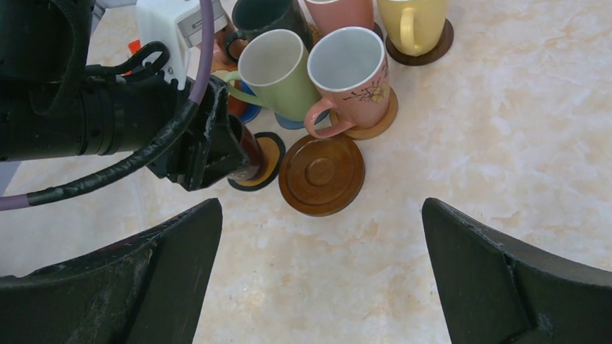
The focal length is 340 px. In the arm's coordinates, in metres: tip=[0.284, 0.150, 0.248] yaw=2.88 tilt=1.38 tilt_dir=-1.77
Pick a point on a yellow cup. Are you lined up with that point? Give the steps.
Yellow cup: pixel (411, 1)
Where the gripper would land if lowered straight down: (395, 283)
Offset right in the picture ≈ 0.057 m
Offset up in the picture ≈ 0.260 m
Picture right, in the arm's axes = (cos(yaw), sin(yaw)) = (cos(2.88), sin(2.88)) = (-0.966, 0.259)
Picture up, in the arm's axes = (-sin(yaw), cos(yaw)) = (-0.259, -0.966)
Move = offset right × picture right + offset up × picture up = 0.057 × (-0.966, 0.259) + 0.260 × (-0.259, -0.966) = (-0.122, -0.236) m
Goal = tip + move = (0.284, 0.150) + (-0.122, -0.236) = (0.162, -0.086) m
Length of the move = √((-0.122)² + (-0.236)²) = 0.266 m
Lined up (within 0.02 m)? 0.266 ≥ 0.02, so no
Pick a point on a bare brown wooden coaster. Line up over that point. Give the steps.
Bare brown wooden coaster: pixel (322, 174)
Where the gripper would land if lowered straight down: (395, 283)
Offset right in the picture ≈ -0.077 m
Offset up in the picture ≈ 0.128 m
Picture right, in the arm's axes = (cos(yaw), sin(yaw)) = (cos(2.88), sin(2.88)) = (-0.966, 0.259)
Picture up, in the arm's axes = (-sin(yaw), cos(yaw)) = (-0.259, -0.966)
Move = offset right × picture right + offset up × picture up = -0.077 × (-0.966, 0.259) + 0.128 × (-0.259, -0.966) = (0.041, -0.144) m
Goal = tip + move = (0.284, 0.150) + (0.041, -0.144) = (0.325, 0.006) m
Length of the move = √(0.041² + (-0.144)²) = 0.150 m
Already lined up (within 0.02 m)? 0.150 ≥ 0.02, so no
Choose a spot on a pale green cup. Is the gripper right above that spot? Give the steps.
Pale green cup: pixel (277, 67)
Where the gripper would land if lowered straight down: (395, 283)
Offset right in the picture ≈ -0.115 m
Offset up in the picture ≈ 0.250 m
Picture right, in the arm's axes = (cos(yaw), sin(yaw)) = (cos(2.88), sin(2.88)) = (-0.966, 0.259)
Picture up, in the arm's axes = (-sin(yaw), cos(yaw)) = (-0.259, -0.966)
Move = offset right × picture right + offset up × picture up = -0.115 × (-0.966, 0.259) + 0.250 × (-0.259, -0.966) = (0.046, -0.271) m
Goal = tip + move = (0.284, 0.150) + (0.046, -0.271) = (0.330, -0.121) m
Length of the move = √(0.046² + (-0.271)²) = 0.275 m
Lined up (within 0.02 m)? 0.275 ≥ 0.02, so no
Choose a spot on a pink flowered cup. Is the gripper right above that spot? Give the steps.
Pink flowered cup: pixel (351, 67)
Where the gripper would land if lowered straight down: (395, 283)
Offset right in the picture ≈ -0.021 m
Offset up in the picture ≈ 0.230 m
Picture right, in the arm's axes = (cos(yaw), sin(yaw)) = (cos(2.88), sin(2.88)) = (-0.966, 0.259)
Picture up, in the arm's axes = (-sin(yaw), cos(yaw)) = (-0.259, -0.966)
Move = offset right × picture right + offset up × picture up = -0.021 × (-0.966, 0.259) + 0.230 × (-0.259, -0.966) = (-0.039, -0.228) m
Goal = tip + move = (0.284, 0.150) + (-0.039, -0.228) = (0.245, -0.078) m
Length of the move = √((-0.039)² + (-0.228)²) = 0.231 m
Lined up (within 0.02 m)? 0.231 ≥ 0.02, so no
